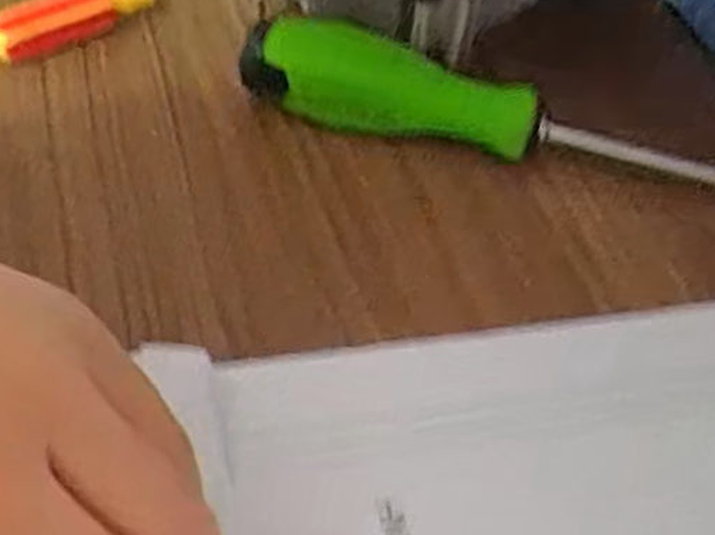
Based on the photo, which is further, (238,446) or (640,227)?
(640,227)

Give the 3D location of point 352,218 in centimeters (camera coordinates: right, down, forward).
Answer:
(-0.2, -1.5, 30.4)

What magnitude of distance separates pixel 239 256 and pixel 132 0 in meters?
0.120

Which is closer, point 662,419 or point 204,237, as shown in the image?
point 662,419

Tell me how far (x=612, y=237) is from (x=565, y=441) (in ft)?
0.250

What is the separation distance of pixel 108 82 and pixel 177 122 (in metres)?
0.030

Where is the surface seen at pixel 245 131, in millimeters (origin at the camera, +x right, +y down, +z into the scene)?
(-36, -44, 323)

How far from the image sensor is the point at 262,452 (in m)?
0.240

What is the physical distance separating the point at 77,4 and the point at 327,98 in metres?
0.093

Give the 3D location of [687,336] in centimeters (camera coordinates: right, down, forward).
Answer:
(9.1, 1.9, 28.2)

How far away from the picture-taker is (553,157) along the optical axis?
1.045 ft

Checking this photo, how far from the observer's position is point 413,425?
0.251 meters

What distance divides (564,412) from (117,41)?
199 millimetres

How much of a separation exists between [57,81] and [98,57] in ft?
0.056

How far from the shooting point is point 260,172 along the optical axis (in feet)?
1.024

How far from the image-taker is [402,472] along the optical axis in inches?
9.52

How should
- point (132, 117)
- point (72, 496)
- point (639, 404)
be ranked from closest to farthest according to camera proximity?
point (72, 496)
point (639, 404)
point (132, 117)

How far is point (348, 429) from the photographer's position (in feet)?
0.809

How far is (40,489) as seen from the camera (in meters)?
0.160

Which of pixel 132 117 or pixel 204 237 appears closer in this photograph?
pixel 204 237

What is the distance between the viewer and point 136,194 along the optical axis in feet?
1.001

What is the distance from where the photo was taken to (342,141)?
322 millimetres

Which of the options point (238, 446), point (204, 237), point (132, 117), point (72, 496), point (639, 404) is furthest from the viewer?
point (132, 117)
